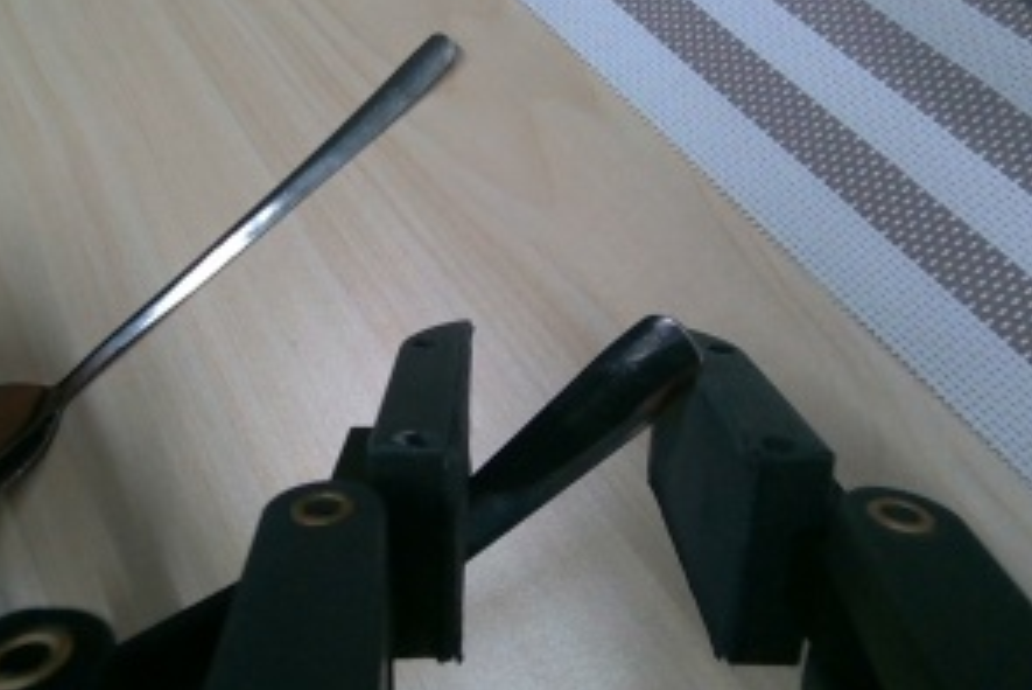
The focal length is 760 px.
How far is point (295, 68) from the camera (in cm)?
20.3
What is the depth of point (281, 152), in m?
0.196
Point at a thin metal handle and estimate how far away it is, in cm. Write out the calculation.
Location: (432, 61)
Edge pixels: (58, 408), (453, 42)
Size in the image = sqrt((453 - 58)**2 + (408 - 42)**2) = 538 px
Physical size ~ 13.7 cm
Distance from the camera = focal length * physical size / size in the image = 760 * 13.7 / 538 = 19.4 cm
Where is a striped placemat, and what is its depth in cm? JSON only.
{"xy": [967, 134], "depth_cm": 14.2}
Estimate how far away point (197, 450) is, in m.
0.178
